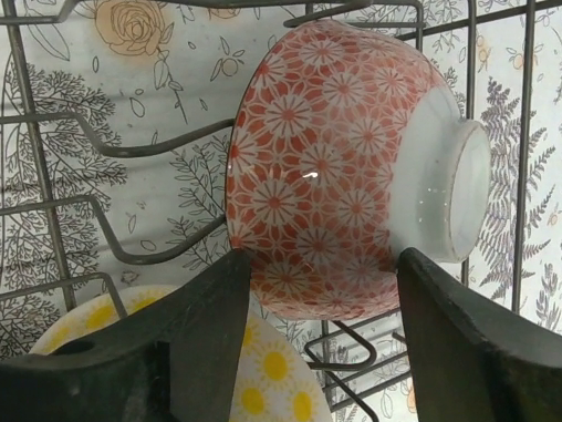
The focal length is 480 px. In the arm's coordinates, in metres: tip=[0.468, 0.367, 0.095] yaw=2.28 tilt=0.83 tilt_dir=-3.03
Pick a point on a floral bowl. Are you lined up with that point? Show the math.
Floral bowl: pixel (328, 148)
Where the gripper would land, going straight down: (322, 257)
Gap right in the picture ≈ -0.001 m
Gap up in the picture ≈ 0.034 m
Picture right, in the arm's axes = (cos(yaw), sin(yaw)) = (cos(2.28), sin(2.28)) = (-0.651, 0.759)
Picture up, in the arm's axes = (-sin(yaw), cos(yaw)) = (-0.759, -0.651)
Move = gap right × picture right + gap up × picture up = -0.001 × (-0.651, 0.759) + 0.034 × (-0.759, -0.651) = (-0.025, -0.023) m
New position = tip + move = (0.468, 0.367) + (-0.025, -0.023) = (0.443, 0.344) m
Length of the move = √((-0.025)² + (-0.023)²) = 0.034 m
Lined up (within 0.02 m)? 0.034 ≥ 0.02, so no
